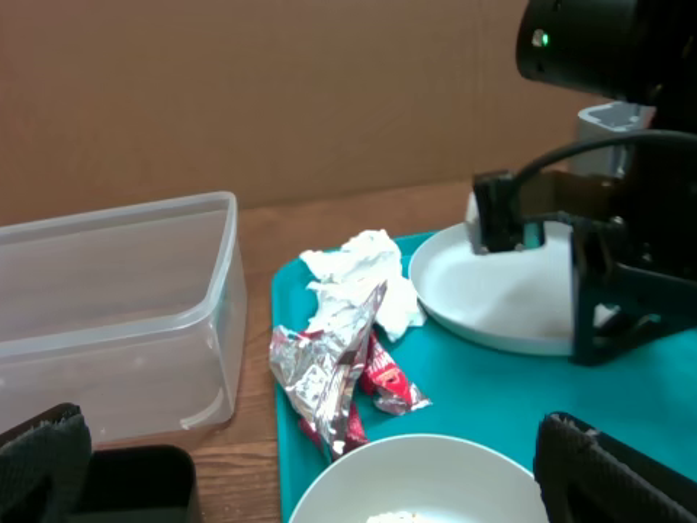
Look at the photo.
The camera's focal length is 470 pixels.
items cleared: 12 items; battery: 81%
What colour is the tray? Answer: The tray is teal.
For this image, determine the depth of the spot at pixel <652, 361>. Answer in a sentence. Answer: It's 0.319 m away.
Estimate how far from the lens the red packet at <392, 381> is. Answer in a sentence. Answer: Its depth is about 0.304 m.
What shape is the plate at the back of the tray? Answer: The plate is round.
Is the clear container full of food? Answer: No, the clear container looks empty.
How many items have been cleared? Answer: 12 items have been cleared.
